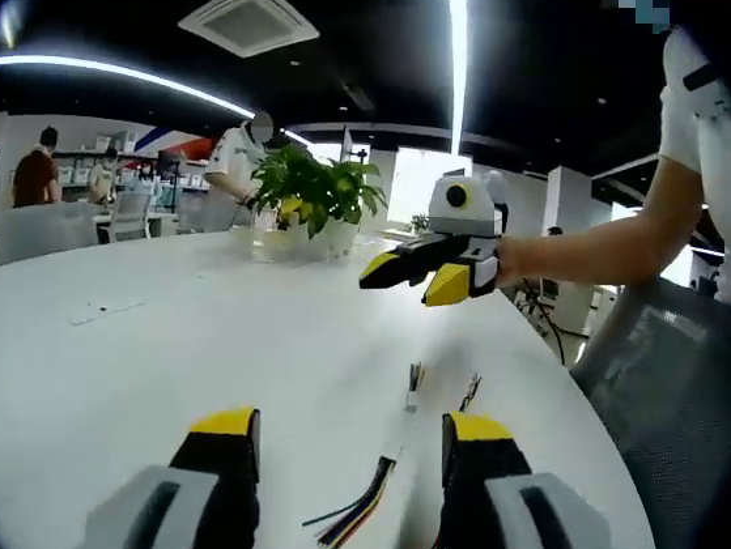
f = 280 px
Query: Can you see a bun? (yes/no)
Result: No.
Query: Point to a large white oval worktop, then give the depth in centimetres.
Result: (136, 353), 19 centimeters
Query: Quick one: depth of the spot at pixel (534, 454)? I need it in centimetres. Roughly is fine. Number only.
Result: 15
